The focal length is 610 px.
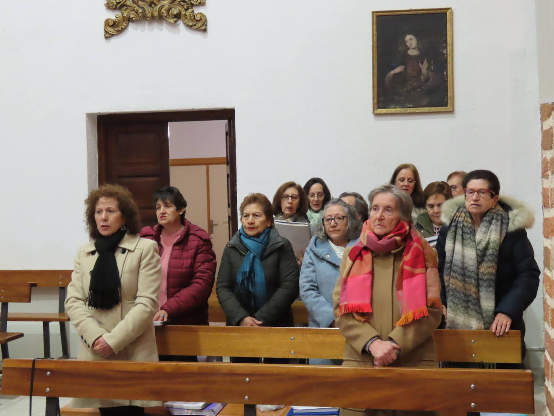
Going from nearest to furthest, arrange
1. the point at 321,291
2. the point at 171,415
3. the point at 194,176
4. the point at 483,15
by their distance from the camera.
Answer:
the point at 171,415 < the point at 321,291 < the point at 483,15 < the point at 194,176

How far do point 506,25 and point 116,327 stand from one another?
4203 millimetres

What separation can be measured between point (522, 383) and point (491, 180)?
55.0 inches

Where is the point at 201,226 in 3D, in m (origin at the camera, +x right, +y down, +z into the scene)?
(-1.16, 0.29, 9.36)

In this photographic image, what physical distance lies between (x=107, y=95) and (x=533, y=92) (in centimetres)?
387

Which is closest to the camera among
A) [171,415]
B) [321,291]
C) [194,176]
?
[171,415]

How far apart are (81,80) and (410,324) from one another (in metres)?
4.46

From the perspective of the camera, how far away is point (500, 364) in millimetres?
3203

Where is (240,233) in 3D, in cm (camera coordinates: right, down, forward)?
(-23, 16, 376)

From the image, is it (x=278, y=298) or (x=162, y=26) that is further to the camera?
(x=162, y=26)

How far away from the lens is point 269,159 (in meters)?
5.62

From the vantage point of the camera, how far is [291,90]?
5578 millimetres

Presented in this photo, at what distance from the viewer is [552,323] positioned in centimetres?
203

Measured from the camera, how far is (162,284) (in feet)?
12.6

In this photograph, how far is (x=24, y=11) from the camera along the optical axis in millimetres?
5879

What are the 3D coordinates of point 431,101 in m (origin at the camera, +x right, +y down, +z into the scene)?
(1.37, -0.94, 5.36)

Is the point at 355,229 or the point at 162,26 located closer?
the point at 355,229

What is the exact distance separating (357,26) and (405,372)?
3998mm

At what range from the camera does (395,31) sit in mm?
5379

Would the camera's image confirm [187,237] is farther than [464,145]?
No

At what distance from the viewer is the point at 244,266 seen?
11.9ft

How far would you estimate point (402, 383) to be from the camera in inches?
83.9

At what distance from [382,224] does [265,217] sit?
1.21 meters
